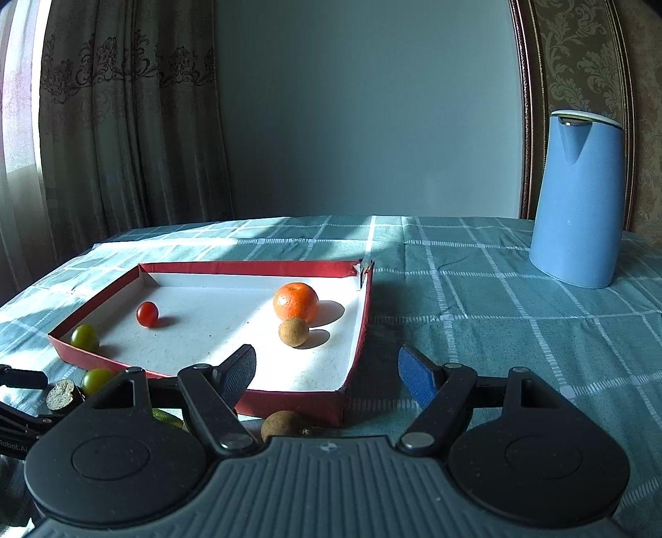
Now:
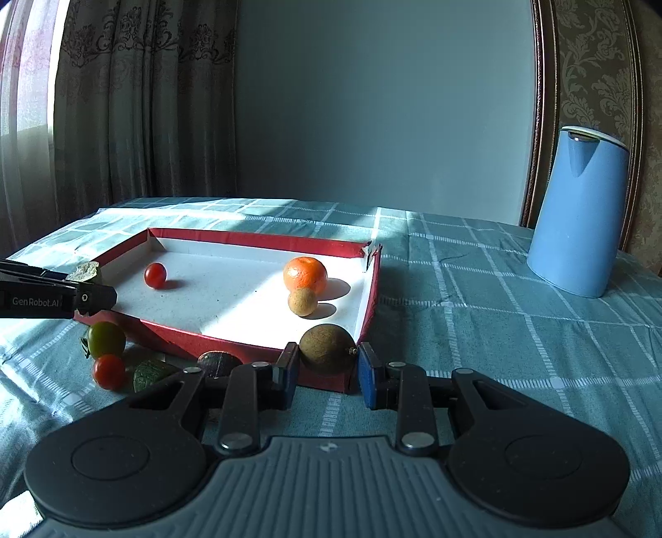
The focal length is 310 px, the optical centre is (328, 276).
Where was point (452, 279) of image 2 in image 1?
[451, 288]
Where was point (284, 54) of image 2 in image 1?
[264, 68]
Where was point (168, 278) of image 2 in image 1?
[160, 316]
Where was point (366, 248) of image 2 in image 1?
[358, 266]
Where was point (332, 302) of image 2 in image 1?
[325, 328]
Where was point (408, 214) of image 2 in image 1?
[404, 220]
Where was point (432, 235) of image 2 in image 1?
[428, 241]
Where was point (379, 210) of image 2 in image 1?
[373, 219]
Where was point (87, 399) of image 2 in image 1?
hidden
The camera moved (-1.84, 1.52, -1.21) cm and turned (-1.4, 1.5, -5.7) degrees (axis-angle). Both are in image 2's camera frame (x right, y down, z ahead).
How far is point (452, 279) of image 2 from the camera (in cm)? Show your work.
Match in image 1: (451, 288)
Lens distortion: too large to triangulate
Depth: about 35.3 cm
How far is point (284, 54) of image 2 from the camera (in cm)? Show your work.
Match in image 1: (264, 68)
Lens distortion: too large to triangulate
Depth: about 104.9 cm
